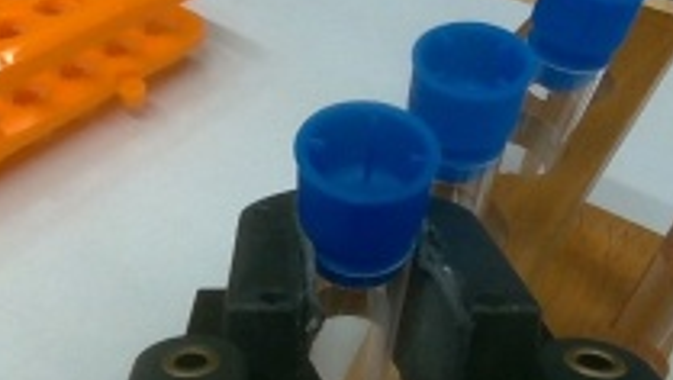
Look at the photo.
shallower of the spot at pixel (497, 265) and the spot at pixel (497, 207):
the spot at pixel (497, 265)
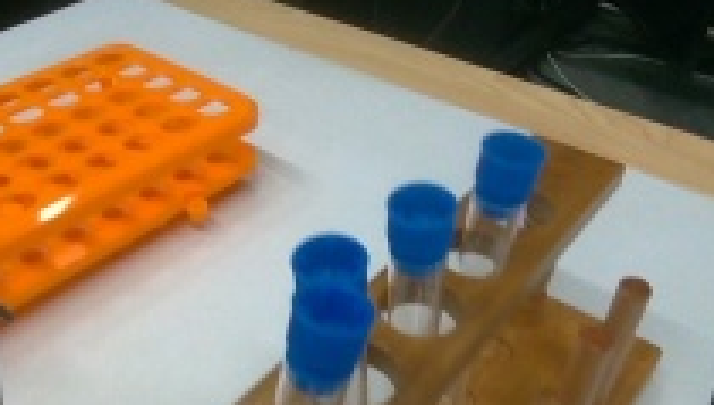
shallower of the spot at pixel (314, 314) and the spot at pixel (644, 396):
the spot at pixel (314, 314)
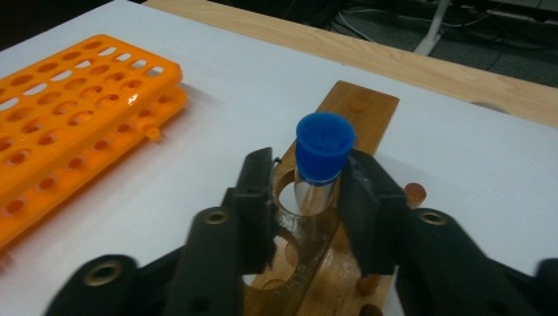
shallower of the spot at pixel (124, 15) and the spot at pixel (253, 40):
the spot at pixel (253, 40)
